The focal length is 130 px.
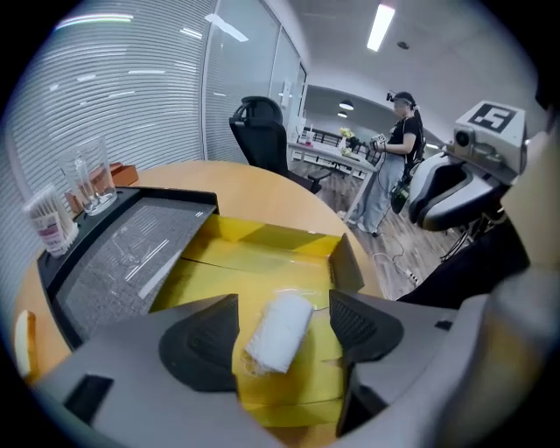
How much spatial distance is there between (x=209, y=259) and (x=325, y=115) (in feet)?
14.729

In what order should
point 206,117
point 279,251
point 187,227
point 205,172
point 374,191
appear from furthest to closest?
point 374,191 → point 206,117 → point 205,172 → point 279,251 → point 187,227

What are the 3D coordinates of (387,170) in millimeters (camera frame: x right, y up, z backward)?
(1041, 546, -1054)

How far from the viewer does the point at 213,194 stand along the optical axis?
0.509 ft

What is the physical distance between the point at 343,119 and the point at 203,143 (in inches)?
162.41

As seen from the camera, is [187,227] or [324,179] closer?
[187,227]

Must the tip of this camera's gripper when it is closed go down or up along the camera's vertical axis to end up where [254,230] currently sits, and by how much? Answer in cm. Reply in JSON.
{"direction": "up", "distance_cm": 4.5}

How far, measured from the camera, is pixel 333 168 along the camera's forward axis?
3.289 m

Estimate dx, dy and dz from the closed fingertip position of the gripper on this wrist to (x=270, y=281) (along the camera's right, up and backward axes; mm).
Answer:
(-23, -19, -51)

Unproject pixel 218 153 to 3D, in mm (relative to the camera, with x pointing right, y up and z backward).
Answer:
(-574, 639, -1026)

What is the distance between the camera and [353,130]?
3243mm

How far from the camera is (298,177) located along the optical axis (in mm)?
1195

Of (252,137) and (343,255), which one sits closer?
(343,255)

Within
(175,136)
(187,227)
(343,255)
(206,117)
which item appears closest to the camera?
(187,227)

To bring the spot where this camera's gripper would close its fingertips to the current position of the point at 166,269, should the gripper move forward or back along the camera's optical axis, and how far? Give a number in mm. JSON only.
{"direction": "back", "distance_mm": 21}

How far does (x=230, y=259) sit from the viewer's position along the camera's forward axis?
6.83 inches

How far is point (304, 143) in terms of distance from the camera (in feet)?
4.202

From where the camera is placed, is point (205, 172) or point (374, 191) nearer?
point (205, 172)

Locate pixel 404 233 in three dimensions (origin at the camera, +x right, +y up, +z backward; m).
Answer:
(1.992, -0.136, -1.694)

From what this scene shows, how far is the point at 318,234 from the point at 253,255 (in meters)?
0.097

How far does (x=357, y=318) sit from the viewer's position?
0.054m

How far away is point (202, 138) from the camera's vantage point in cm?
79.2

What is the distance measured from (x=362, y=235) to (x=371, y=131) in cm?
394.8

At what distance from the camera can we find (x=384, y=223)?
1774mm

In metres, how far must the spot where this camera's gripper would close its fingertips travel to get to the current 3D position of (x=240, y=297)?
0.071

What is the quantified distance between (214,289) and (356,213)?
177.6 cm

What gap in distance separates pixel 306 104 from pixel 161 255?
14.573 feet
